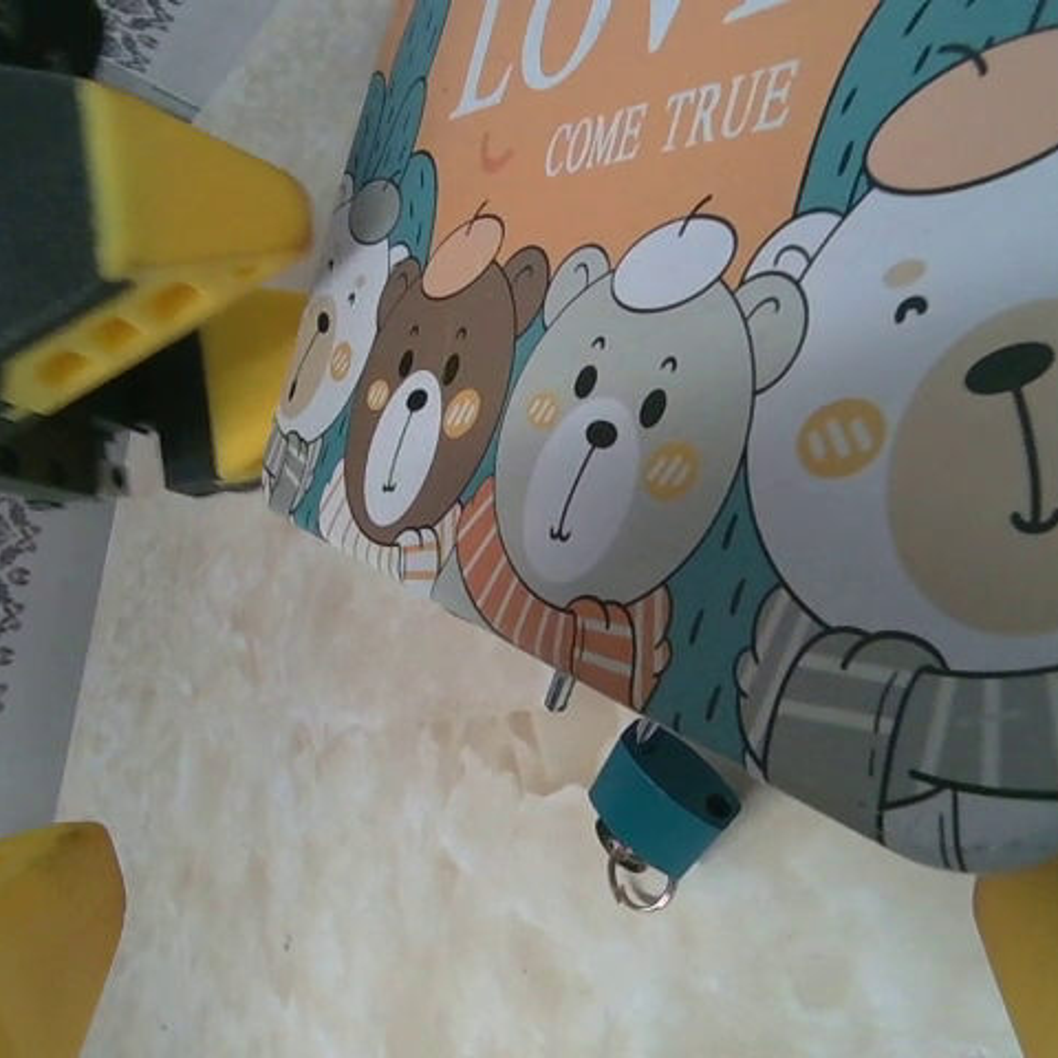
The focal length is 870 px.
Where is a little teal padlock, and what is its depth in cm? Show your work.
Location: (660, 799)
Opposite edges: (596, 778), (698, 858)
Span in the image = sqrt((698 - 596)^2 + (858 - 778)^2) = 130 px
True span: about 2.3 cm
Depth = focal length * true span / span in the image = 870 * 2.3 / 130 = 15.4 cm
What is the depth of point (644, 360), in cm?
10.1
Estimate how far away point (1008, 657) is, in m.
0.064
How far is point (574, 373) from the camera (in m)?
0.112
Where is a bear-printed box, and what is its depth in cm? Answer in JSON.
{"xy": [772, 358], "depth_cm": 8.7}
